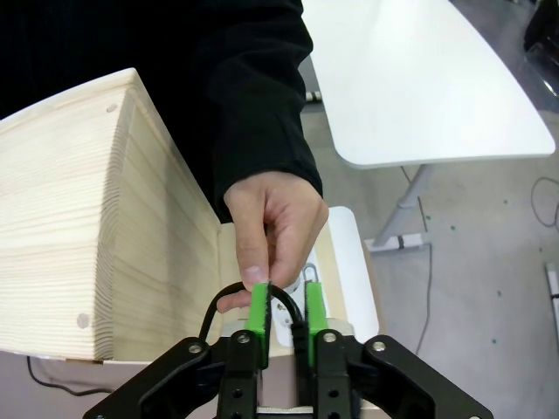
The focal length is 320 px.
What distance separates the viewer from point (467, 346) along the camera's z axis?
1.18 m

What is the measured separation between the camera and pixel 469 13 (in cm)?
233.1

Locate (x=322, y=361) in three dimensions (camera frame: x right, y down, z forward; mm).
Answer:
(13, 44, 89)

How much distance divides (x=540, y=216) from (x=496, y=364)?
0.91 m

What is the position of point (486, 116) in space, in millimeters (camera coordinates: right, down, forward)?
(491, -237, 612)

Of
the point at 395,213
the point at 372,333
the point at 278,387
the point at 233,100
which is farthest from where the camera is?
the point at 395,213

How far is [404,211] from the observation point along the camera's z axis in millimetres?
1043

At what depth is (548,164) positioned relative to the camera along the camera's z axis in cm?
154.7

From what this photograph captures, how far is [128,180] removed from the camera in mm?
193

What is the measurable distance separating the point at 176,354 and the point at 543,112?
9.221ft

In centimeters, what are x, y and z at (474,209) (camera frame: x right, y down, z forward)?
(103.4, -3.8, 146.1)

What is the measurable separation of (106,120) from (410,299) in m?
1.39

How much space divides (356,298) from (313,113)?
1.58 metres

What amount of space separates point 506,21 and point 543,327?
3168 millimetres

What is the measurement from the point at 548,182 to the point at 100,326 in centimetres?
228.3

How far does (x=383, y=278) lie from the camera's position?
4.458ft

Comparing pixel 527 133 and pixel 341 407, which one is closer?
pixel 341 407

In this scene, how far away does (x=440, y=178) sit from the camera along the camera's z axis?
1.55 meters

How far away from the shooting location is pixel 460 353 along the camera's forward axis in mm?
1174

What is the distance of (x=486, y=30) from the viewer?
2205mm

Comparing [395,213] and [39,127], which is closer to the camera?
[39,127]

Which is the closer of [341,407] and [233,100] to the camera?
[341,407]

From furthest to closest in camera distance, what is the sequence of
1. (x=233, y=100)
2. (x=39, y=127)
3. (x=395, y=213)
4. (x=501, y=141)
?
(x=395, y=213) > (x=501, y=141) > (x=233, y=100) > (x=39, y=127)
